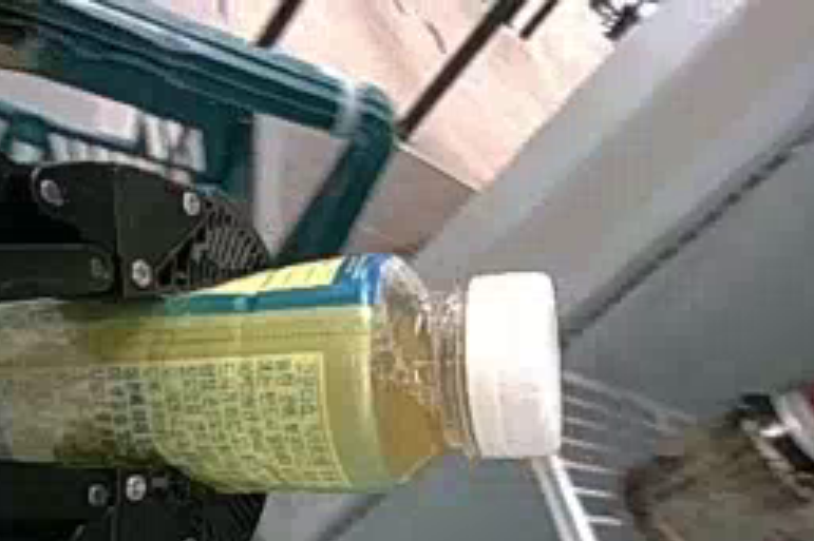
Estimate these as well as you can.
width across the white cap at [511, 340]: 1.9 cm
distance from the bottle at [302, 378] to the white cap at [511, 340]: 4.3 cm
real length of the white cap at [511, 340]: 3.9 cm
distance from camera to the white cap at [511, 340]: 14.1 cm
